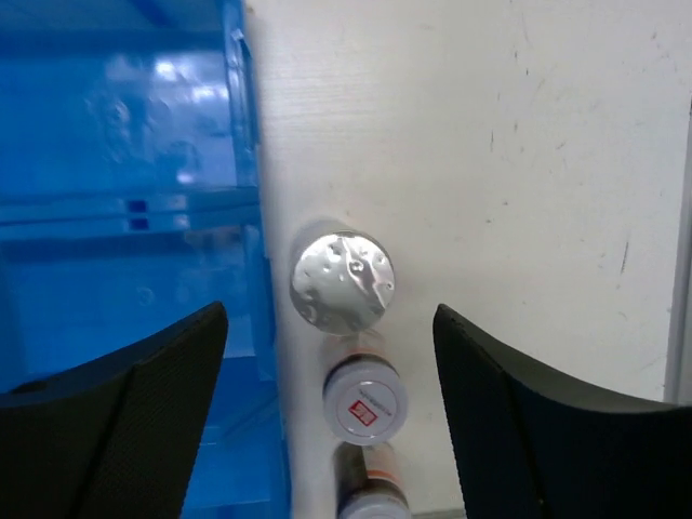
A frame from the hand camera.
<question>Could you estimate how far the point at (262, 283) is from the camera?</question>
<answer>Looks like 32.2 cm.</answer>
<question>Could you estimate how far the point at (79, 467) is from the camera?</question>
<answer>Looks like 6.8 cm.</answer>
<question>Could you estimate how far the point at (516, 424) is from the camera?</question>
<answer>Looks like 7.6 cm.</answer>
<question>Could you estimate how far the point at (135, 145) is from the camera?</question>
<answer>Looks like 34.5 cm.</answer>
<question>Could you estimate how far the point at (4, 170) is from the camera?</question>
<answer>Looks like 34.0 cm.</answer>
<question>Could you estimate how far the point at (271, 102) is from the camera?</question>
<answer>Looks like 34.9 cm.</answer>
